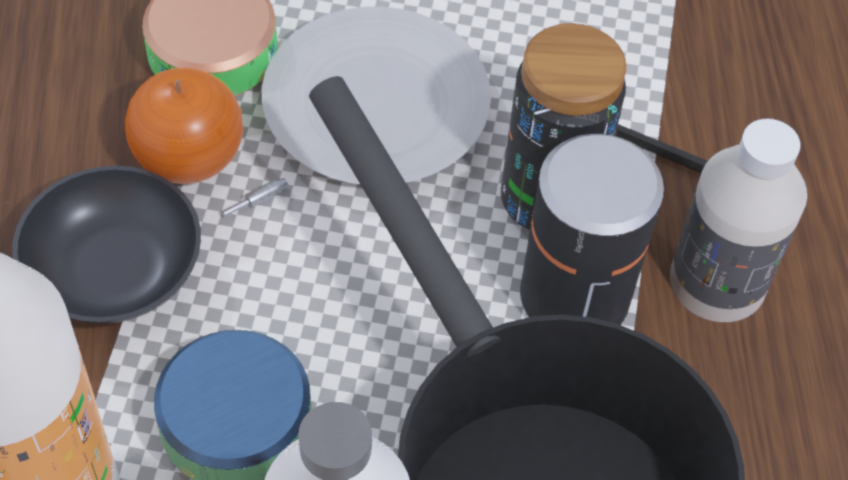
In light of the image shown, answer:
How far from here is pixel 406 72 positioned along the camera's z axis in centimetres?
97.5

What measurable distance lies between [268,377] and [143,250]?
133 millimetres

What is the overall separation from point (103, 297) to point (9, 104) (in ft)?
0.540

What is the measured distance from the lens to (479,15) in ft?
3.314

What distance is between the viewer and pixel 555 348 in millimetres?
794

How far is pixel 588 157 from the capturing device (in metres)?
0.795

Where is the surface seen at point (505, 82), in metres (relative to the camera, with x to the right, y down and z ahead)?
(0.054, -0.104, 0.979)

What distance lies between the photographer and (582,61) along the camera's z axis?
817mm

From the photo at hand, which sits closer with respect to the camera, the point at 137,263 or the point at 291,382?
the point at 291,382

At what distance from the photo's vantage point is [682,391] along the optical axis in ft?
2.531

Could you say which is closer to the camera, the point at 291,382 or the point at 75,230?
the point at 291,382

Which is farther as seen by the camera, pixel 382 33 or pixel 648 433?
pixel 382 33

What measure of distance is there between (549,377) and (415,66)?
25.8 cm

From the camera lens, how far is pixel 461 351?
2.490ft

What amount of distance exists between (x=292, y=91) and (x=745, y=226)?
311 millimetres

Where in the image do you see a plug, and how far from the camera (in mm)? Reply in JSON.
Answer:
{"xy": [259, 195], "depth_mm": 911}

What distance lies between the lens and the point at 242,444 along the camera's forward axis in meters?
0.790

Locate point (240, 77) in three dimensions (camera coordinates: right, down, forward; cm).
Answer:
(-11.7, -10.3, 94.7)
